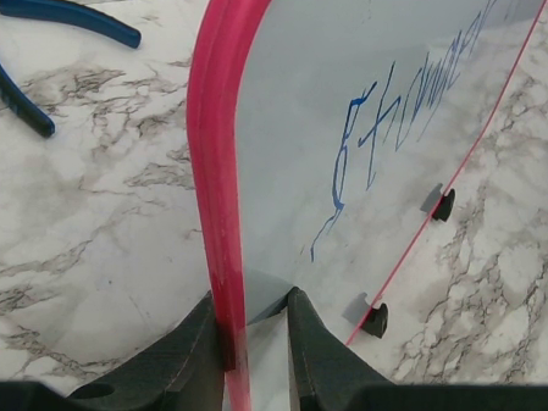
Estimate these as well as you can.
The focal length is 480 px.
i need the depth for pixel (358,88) 4 inches.
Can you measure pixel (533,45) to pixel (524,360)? 17 inches.
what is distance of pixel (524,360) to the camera 16 inches.
